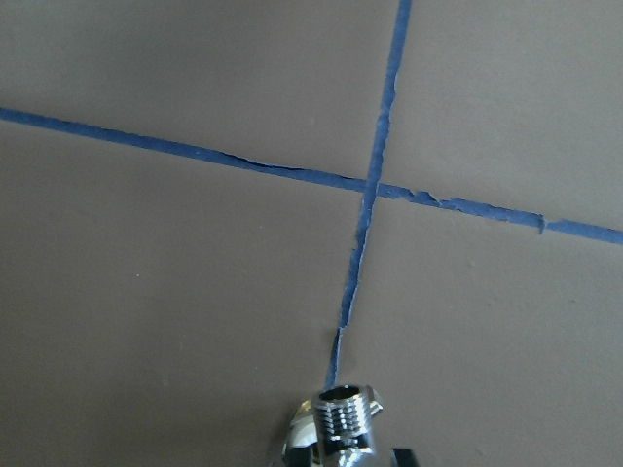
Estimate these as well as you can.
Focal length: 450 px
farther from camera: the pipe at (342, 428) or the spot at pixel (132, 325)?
spot at pixel (132, 325)

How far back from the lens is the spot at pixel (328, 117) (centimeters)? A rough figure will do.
35

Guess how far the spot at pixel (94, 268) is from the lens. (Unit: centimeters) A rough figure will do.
34

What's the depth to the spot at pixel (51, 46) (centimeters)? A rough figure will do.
37

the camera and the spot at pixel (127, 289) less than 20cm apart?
No

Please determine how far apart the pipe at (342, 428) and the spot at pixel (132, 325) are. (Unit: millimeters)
203

